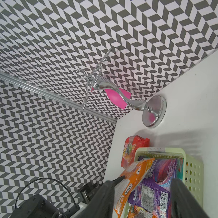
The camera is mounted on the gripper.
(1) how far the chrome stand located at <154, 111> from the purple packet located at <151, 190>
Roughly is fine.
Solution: About 286 mm.
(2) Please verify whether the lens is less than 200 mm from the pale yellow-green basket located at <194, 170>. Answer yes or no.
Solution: No.
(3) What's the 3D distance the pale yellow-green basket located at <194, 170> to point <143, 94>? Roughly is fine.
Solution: Roughly 443 mm.
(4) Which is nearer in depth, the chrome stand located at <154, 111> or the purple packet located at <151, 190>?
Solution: The purple packet sits closer.
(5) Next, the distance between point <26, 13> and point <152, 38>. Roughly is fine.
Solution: It comes to 429 mm.
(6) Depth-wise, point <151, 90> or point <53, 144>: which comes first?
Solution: Point <151, 90> is closest.
